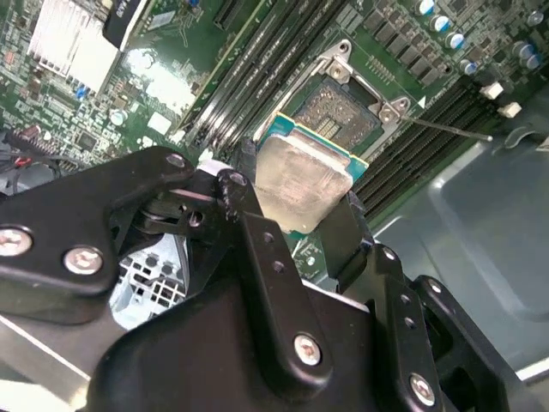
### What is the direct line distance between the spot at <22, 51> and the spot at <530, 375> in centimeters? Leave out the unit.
32.4

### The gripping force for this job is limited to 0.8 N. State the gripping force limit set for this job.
0.8 N

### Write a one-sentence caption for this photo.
A black robotic gripper works with a processor beside an open socket on a green motherboard.

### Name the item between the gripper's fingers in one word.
CPU

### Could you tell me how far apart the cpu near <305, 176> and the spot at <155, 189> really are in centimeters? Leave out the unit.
6.9

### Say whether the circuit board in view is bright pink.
No, the circuit board is green.

